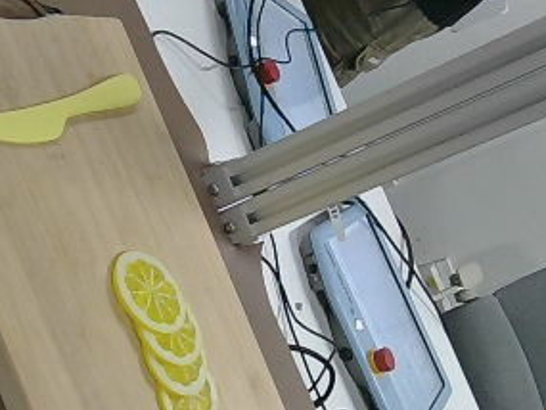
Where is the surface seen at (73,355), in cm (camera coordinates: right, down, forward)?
(-11.0, 8.3, 48.5)

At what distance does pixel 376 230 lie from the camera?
1.21 m

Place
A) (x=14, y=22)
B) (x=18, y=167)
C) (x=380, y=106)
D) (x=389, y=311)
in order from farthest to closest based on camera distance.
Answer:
(x=389, y=311)
(x=380, y=106)
(x=14, y=22)
(x=18, y=167)

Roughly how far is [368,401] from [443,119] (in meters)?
0.52

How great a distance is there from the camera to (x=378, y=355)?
1.03 m

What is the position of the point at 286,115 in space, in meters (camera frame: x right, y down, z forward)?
(0.016, -0.109, 1.093)

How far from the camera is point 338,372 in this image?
3.373 feet

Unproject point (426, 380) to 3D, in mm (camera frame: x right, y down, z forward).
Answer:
(203, 233, 1170)

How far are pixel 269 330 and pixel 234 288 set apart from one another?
5.3 centimetres

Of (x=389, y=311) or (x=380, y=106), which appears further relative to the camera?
(x=389, y=311)

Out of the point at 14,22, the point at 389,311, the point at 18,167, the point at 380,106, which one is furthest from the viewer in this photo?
the point at 389,311

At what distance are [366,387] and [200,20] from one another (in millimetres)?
477

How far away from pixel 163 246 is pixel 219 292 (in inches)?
2.51

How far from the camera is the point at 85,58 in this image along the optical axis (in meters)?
0.60

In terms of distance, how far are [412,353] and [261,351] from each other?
1.741ft

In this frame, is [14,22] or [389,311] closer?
[14,22]

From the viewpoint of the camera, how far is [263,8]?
1166 mm

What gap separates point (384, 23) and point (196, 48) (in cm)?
73.2

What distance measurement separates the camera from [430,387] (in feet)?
3.83

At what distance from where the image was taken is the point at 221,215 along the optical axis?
2.278 ft

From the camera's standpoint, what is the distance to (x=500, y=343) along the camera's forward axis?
2158mm

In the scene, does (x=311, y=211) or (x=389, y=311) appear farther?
(x=389, y=311)

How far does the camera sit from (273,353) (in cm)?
69.2
